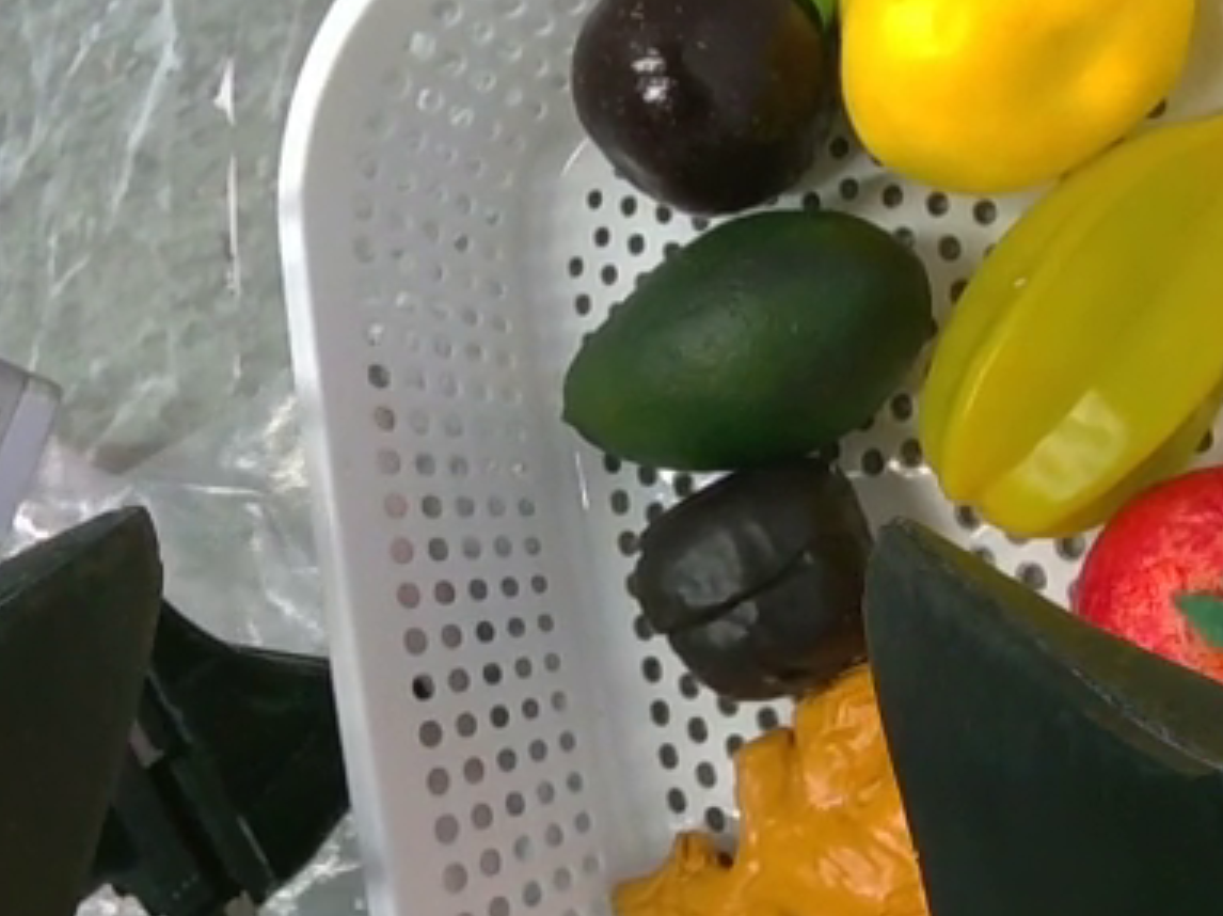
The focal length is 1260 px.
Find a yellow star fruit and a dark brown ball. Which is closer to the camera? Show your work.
Yellow star fruit: at (1099, 360), depth ≈ 24.4 cm
Dark brown ball: at (699, 78), depth ≈ 29.4 cm
Depths: 24.4 < 29.4
Answer: yellow star fruit
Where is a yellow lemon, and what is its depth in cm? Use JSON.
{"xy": [1019, 8], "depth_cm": 25.0}
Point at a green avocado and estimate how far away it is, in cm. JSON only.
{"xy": [747, 341], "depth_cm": 28.6}
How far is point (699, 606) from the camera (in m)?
0.290
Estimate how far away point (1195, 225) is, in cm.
24.4
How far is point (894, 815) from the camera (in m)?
0.288
